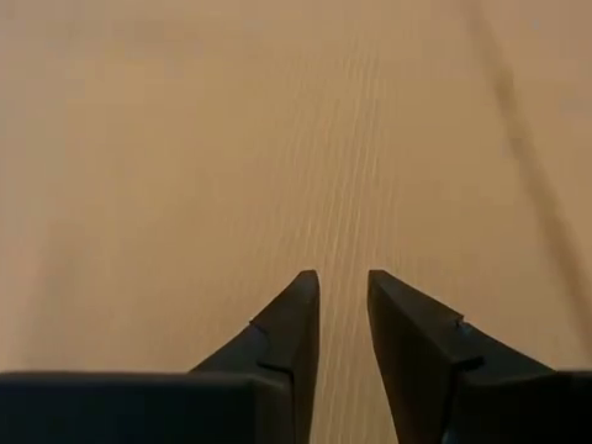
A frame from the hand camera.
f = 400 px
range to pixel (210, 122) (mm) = 171
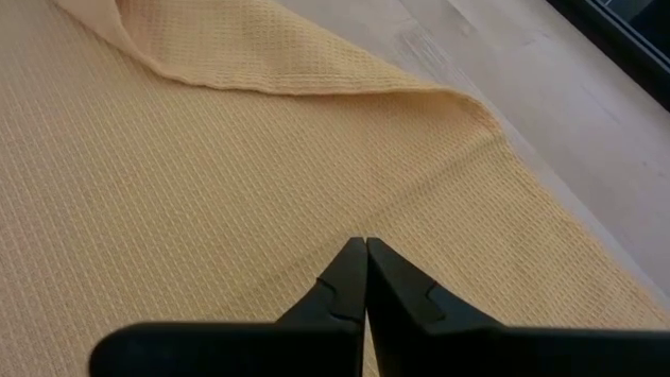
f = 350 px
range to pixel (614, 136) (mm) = 255
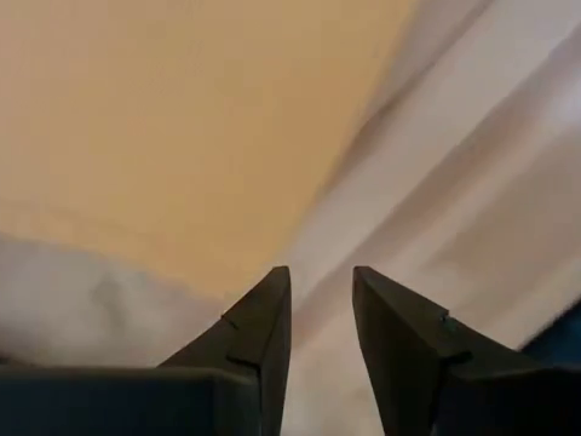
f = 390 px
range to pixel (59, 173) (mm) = 156
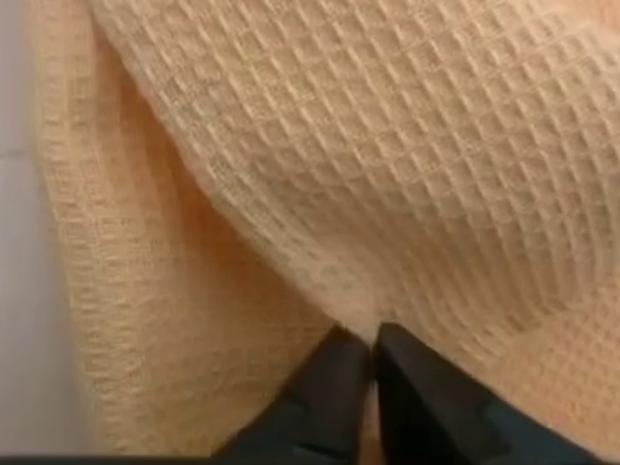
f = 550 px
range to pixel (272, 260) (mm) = 101
